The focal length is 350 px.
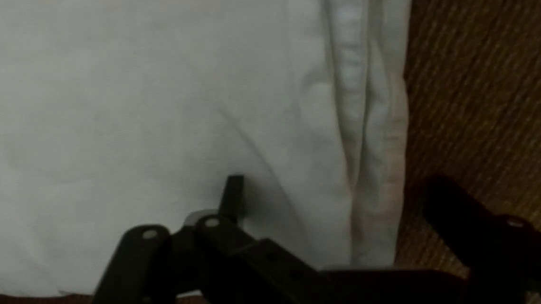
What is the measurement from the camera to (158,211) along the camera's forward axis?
16.7 centimetres

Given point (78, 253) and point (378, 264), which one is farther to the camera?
point (78, 253)

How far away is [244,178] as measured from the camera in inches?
6.11

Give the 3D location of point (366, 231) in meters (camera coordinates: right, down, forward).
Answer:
(0.042, 0.034, 0.151)

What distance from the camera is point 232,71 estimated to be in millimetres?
143

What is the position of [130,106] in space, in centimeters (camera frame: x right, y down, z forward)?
(-6.2, -2.0, 15.5)

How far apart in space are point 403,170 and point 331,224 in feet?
0.124

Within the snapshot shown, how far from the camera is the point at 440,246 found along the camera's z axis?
6.31 inches

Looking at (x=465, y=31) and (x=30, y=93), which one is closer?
(x=465, y=31)

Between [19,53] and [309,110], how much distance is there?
132 millimetres

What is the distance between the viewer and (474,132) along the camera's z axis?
14.4 cm

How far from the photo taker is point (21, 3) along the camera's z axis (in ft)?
0.490

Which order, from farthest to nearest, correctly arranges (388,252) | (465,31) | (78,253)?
(78,253) → (388,252) → (465,31)

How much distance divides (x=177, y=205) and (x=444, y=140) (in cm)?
12.2

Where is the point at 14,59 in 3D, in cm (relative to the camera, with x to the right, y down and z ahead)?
(-11.5, -4.2, 15.7)

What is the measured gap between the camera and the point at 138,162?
6.38 inches

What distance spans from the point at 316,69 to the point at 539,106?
0.090 m

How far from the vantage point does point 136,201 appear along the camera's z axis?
168mm

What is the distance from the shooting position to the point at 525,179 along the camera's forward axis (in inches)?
5.77

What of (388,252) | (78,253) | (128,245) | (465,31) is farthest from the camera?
(78,253)

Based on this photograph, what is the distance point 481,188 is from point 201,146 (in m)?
0.123

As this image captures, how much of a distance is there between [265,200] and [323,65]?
6.5cm

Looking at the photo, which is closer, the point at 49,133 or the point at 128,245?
the point at 128,245
